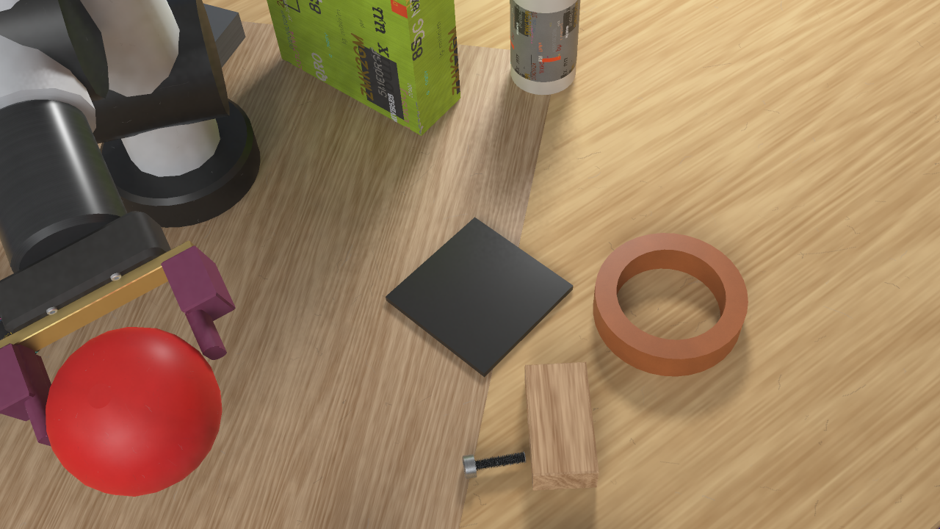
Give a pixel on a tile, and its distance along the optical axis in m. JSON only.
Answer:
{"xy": [479, 295], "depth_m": 0.728}

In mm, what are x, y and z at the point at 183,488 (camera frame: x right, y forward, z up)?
(-188, 656, -147)

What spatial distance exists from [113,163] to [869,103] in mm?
615

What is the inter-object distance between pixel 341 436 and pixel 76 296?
244 mm

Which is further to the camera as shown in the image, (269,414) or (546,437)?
(269,414)

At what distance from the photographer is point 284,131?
837mm

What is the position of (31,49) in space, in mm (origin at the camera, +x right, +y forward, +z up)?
(-223, 508, 109)

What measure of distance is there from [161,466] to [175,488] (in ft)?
0.775

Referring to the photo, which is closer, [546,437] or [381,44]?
[546,437]

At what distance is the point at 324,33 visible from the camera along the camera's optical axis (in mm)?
813

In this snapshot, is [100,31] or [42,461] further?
[42,461]

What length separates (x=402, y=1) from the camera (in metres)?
0.716

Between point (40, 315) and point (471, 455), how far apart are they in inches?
11.23

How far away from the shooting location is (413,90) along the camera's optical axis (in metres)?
0.786

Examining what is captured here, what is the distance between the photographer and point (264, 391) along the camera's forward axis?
0.695 m

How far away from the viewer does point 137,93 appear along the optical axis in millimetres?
683

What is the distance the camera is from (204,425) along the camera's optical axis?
17.58 inches

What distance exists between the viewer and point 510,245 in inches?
29.65
